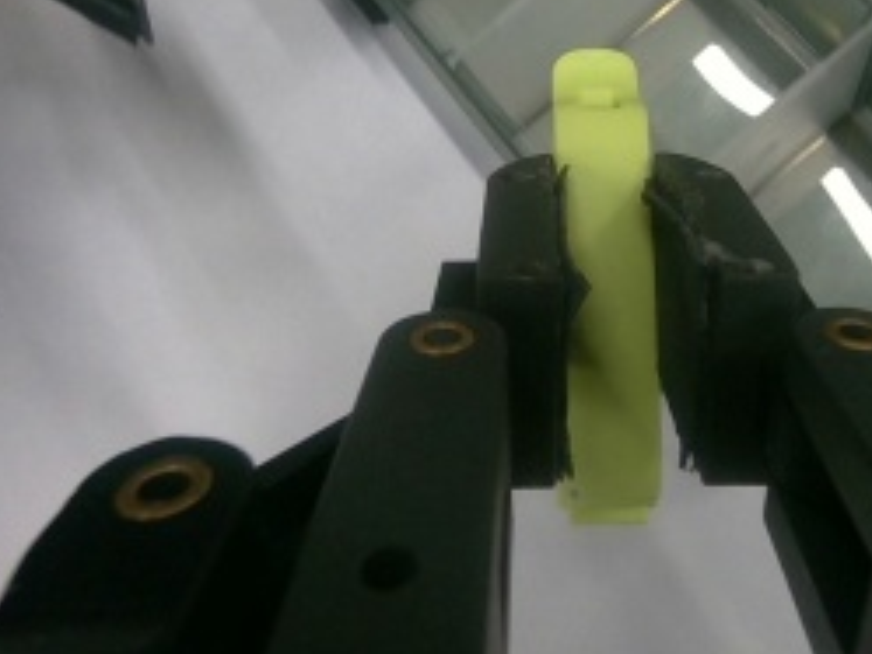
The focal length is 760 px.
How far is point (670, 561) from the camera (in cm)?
15.9
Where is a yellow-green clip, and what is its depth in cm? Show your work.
Pixel: (611, 194)
Opposite edges: (600, 49), (613, 521)
Size in pixels = √((613 - 600)² + (521 - 49)²) = 472 px
Actual size ≈ 6.1 cm
Depth = focal length × actual size / size in pixels = 760 × 6.1 / 472 = 9.8 cm
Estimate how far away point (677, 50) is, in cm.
18.2
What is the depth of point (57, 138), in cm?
22.5
